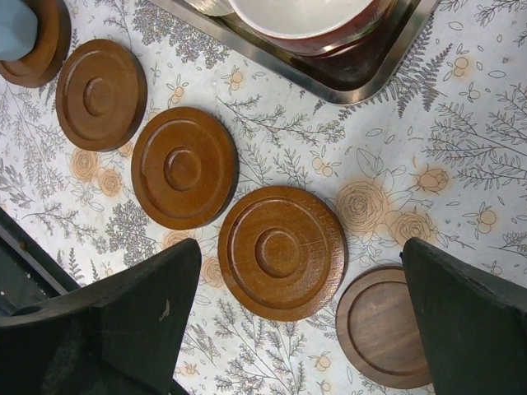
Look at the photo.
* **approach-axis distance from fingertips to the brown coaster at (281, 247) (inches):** 3.0
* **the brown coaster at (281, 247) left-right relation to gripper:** left
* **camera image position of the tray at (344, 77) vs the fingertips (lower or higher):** higher
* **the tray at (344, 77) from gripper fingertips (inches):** 6.7
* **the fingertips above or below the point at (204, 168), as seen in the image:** below
